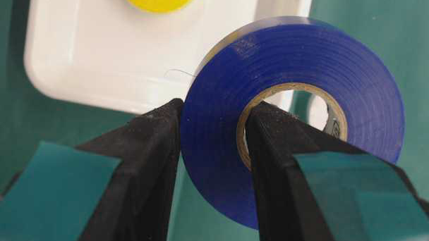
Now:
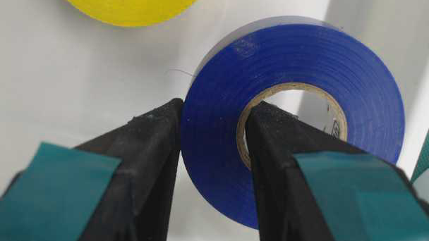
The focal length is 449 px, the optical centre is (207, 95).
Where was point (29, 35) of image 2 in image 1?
[105, 24]
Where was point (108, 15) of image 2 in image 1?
[146, 10]
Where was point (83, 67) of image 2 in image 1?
[132, 40]
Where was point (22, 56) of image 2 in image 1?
[101, 35]
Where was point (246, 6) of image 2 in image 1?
[214, 5]
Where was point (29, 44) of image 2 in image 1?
[105, 29]
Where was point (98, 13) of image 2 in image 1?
[142, 9]
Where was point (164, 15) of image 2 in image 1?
[173, 9]
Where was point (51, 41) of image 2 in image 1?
[116, 27]
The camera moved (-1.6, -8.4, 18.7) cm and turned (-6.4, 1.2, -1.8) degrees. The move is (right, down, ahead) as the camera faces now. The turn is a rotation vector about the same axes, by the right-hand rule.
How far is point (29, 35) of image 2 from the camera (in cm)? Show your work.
Match in image 1: (105, 24)
Lens distortion: small
Corrected for the turn = (105, 24) rotated by (6.4, -1.2, 1.8) degrees = (96, -33)
Disparity in y = -33 - 35 = -68 px
Pixels from centre = -33 - 95 = -128 px
Depth = (focal length * move down - pixels from centre * move ahead) / disparity = (449 * (-8.4) - (-128) * 18.7) / (-68) = (-3771.6 - (-2393.6)) / (-68) = -1378 / (-68) = 20.3 cm
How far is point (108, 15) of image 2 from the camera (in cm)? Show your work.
Match in image 1: (146, 10)
Lens distortion: small
Corrected for the turn = (146, 10) rotated by (6.4, -1.2, 1.8) degrees = (138, -46)
Disparity in y = -46 - 15 = -61 px
Pixels from centre = -46 - 95 = -141 px
Depth = (focal length * move down - pixels from centre * move ahead) / disparity = (449 * (-8.4) - (-141) * 18.7) / (-61) = (-3771.6 - (-2636.7)) / (-61) = -1134.9 / (-61) = 18.6 cm
